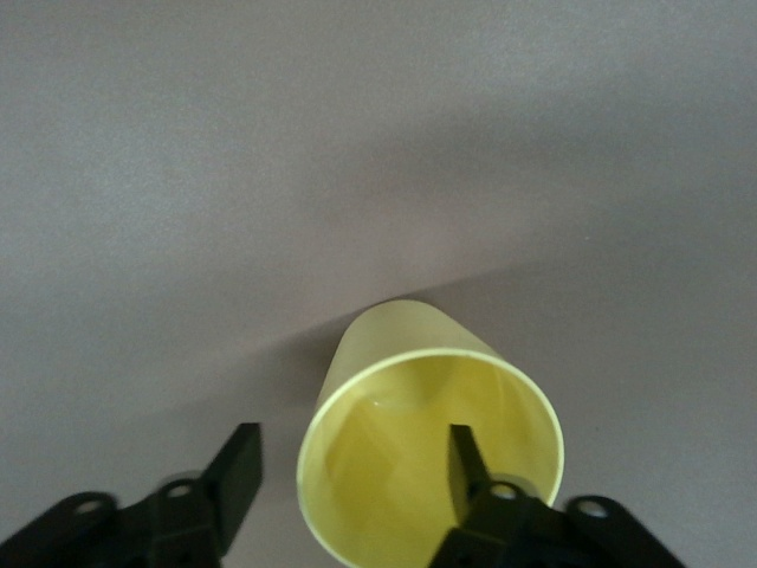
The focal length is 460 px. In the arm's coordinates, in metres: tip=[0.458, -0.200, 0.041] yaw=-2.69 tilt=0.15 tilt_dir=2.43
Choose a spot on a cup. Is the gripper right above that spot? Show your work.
Cup: at (408, 375)
Spot straight below the gripper: (353, 462)
Offset right in the picture ≈ 0.026 m
Offset up in the picture ≈ 0.012 m
Picture right, in the arm's axes = (cos(yaw), sin(yaw)) = (cos(-2.69), sin(-2.69)) = (-0.900, -0.436)
Picture up, in the arm's axes = (-sin(yaw), cos(yaw)) = (0.436, -0.900)
Move = offset right × picture right + offset up × picture up = 0.026 × (-0.900, -0.436) + 0.012 × (0.436, -0.900) = (-0.018, -0.022) m
Target = tip + move = (0.458, -0.200) + (-0.018, -0.022) = (0.440, -0.222) m
Length of the move = √((-0.018)² + (-0.022)²) = 0.028 m
Lined up (within 0.02 m)? 0.028 ≥ 0.02, so no
